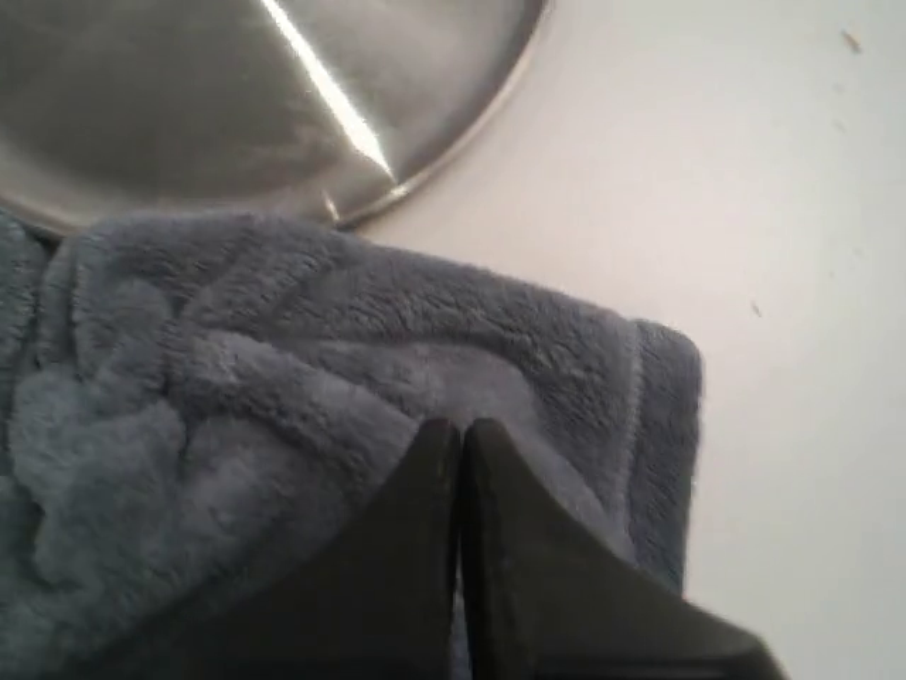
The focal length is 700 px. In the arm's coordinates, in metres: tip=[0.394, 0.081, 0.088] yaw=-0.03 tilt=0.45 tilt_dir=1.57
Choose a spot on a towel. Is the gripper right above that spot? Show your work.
Towel: at (283, 384)
Where the gripper would land: (453, 448)
Gap right in the picture ≈ -0.045 m
Gap up in the picture ≈ 0.019 m
Picture right, in the arm's axes = (cos(yaw), sin(yaw)) = (cos(-0.03), sin(-0.03)) = (1.000, -0.030)
Picture up, in the arm's axes = (-sin(yaw), cos(yaw)) = (0.030, 1.000)
Move = gap right × picture right + gap up × picture up = -0.045 × (1.000, -0.030) + 0.019 × (0.030, 1.000) = (-0.044, 0.020) m
New position = tip + move = (0.394, 0.081) + (-0.044, 0.020) = (0.350, 0.101) m
Distance to move = √((-0.044)² + 0.020²) = 0.048 m
Lined up (within 0.02 m)? 0.048 ≥ 0.02, so no
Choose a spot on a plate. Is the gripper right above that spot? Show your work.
Plate: at (214, 101)
Where the gripper would land: (453, 448)
Gap right in the picture ≈ -0.084 m
Gap up in the picture ≈ 0.115 m
Picture right, in the arm's axes = (cos(yaw), sin(yaw)) = (cos(-0.03), sin(-0.03)) = (1.000, -0.030)
Picture up, in the arm's axes = (-sin(yaw), cos(yaw)) = (0.030, 1.000)
Move = gap right × picture right + gap up × picture up = -0.084 × (1.000, -0.030) + 0.115 × (0.030, 1.000) = (-0.081, 0.118) m
New position = tip + move = (0.394, 0.081) + (-0.081, 0.118) = (0.313, 0.199) m
Distance to move = √((-0.081)² + 0.118²) = 0.143 m
Lined up (within 0.02 m)? 0.143 ≥ 0.02, so no
